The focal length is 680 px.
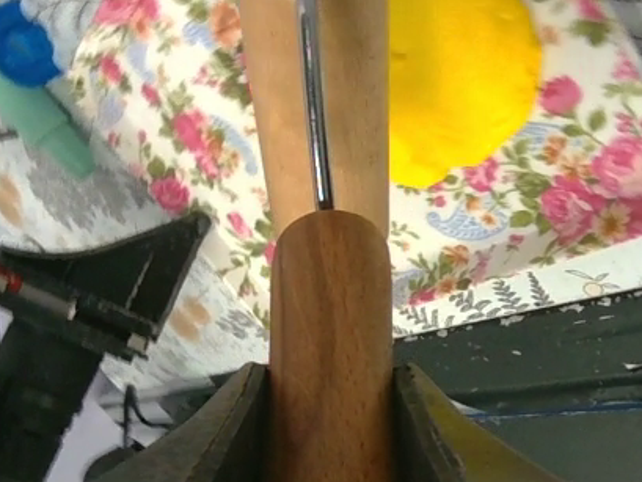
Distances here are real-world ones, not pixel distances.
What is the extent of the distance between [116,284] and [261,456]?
0.997 ft

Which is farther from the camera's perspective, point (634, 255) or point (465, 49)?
point (634, 255)

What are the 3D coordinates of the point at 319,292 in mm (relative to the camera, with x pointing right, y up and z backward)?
(0, -11, -138)

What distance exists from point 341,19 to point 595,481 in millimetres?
305

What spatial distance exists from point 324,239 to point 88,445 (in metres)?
0.804

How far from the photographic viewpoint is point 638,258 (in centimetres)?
27.0

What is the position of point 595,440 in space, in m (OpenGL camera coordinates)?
(0.143, -0.104, -0.342)

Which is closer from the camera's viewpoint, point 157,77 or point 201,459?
point 201,459

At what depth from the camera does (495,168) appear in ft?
0.928

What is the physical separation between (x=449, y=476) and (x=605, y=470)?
315 mm

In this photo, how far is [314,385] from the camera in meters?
0.123

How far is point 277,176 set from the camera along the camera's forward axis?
0.201 meters

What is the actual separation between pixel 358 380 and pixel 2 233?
2.141 ft

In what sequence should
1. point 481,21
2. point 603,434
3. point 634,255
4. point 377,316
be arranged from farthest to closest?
1. point 603,434
2. point 634,255
3. point 481,21
4. point 377,316

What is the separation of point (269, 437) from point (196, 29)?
267mm

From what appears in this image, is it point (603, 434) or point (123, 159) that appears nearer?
point (603, 434)

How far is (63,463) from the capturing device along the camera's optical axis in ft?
2.709

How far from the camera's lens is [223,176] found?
0.400 meters

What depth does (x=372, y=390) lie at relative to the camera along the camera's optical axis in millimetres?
124

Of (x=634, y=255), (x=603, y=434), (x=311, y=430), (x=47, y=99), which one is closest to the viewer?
(x=311, y=430)

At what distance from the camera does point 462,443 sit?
9.4 centimetres

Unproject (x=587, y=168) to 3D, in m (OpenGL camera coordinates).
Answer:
(0.102, 0.027, -0.258)

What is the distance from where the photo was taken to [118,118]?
1.431 ft
